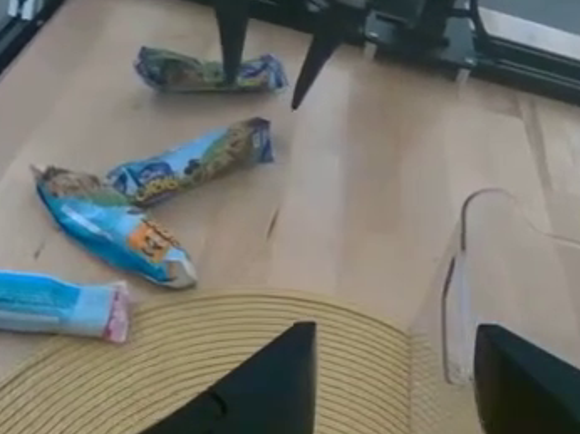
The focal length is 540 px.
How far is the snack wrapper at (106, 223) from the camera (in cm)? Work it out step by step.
Physical size: about 12.3 cm
Edges: (38, 170), (187, 286)
Size in the image = sqrt((187 - 38)^2 + (286 - 170)^2) = 189 px
Depth = focal length * physical size / size in the image = 540 * 12.3 / 189 = 35.1 cm
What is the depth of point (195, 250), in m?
0.36
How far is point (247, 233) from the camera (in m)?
0.38
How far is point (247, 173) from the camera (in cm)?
42.2
